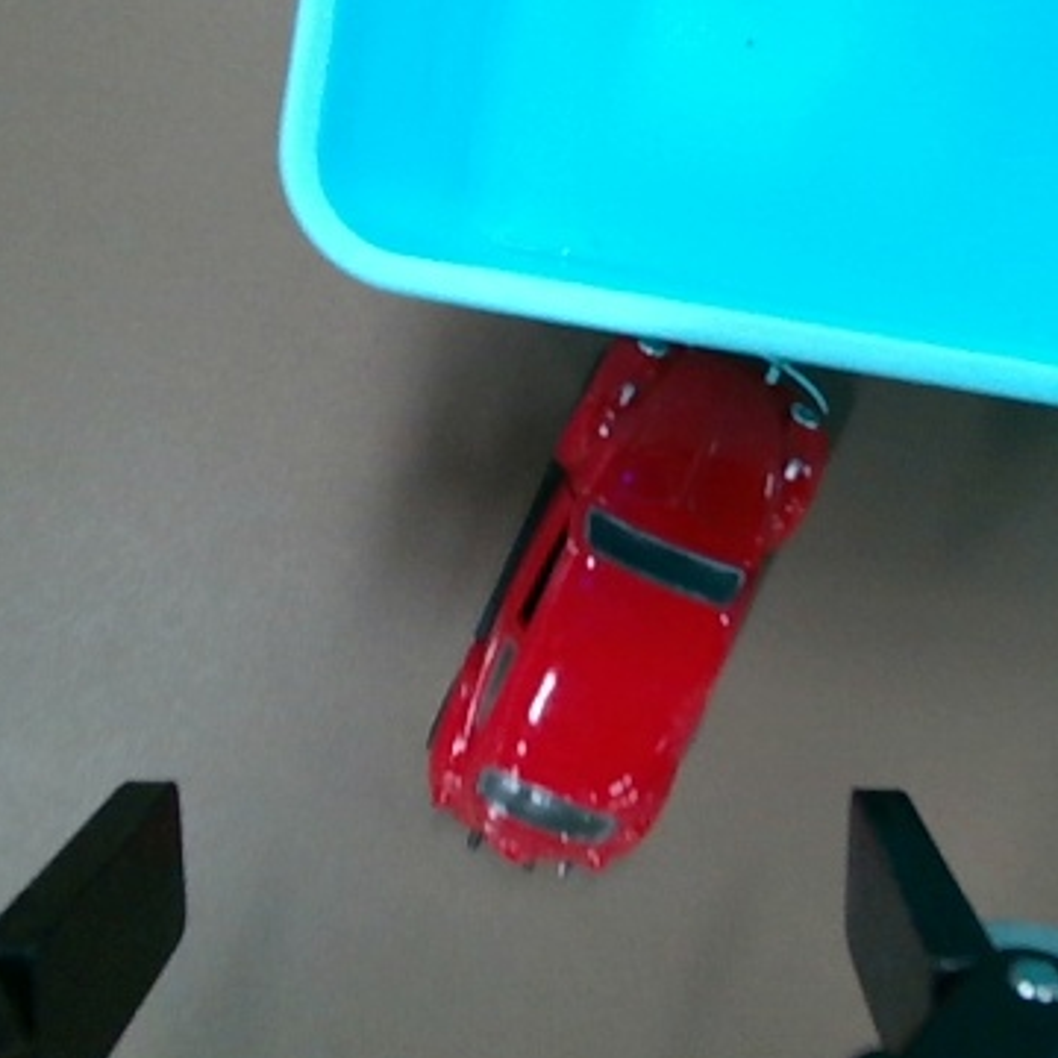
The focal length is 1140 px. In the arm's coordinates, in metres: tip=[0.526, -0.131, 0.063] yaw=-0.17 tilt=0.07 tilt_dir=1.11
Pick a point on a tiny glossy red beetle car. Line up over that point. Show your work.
Tiny glossy red beetle car: pixel (639, 636)
Spot straight below the gripper: (534, 723)
Gap right in the picture ≈ 0.020 m
Gap up in the picture ≈ 0.016 m
Picture right, in the arm's axes = (cos(yaw), sin(yaw)) = (cos(-0.17), sin(-0.17)) = (0.986, -0.169)
Picture up, in the arm's axes = (-sin(yaw), cos(yaw)) = (0.169, 0.986)
Move = gap right × picture right + gap up × picture up = 0.020 × (0.986, -0.169) + 0.016 × (0.169, 0.986) = (0.022, 0.012) m
New position = tip + move = (0.526, -0.131) + (0.022, 0.012) = (0.548, -0.119) m
Length of the move = √(0.022² + 0.012²) = 0.025 m
Lined up before moving (within 0.02 m)? 0.025 ≥ 0.02, so no
